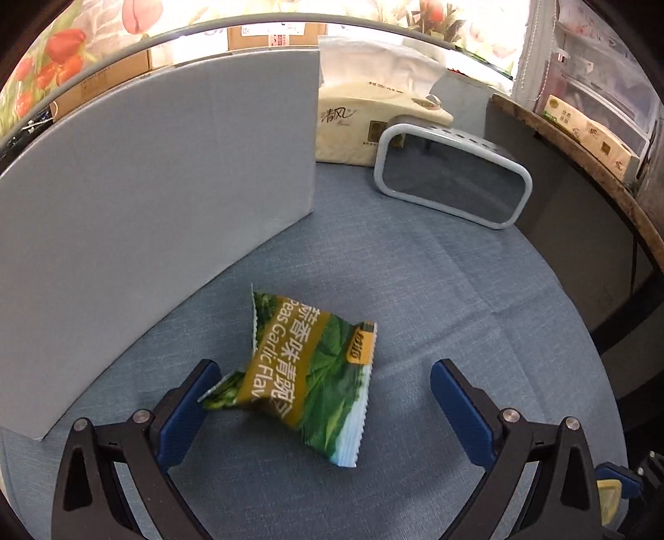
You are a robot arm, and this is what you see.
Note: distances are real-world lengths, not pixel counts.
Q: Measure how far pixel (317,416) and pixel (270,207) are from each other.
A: 12.3 centimeters
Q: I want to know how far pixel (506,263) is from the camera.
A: 17.4 centimeters
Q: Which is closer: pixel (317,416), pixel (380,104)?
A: pixel (317,416)
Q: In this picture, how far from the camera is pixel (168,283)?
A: 12.0 centimeters
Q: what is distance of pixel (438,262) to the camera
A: 16.8 centimeters
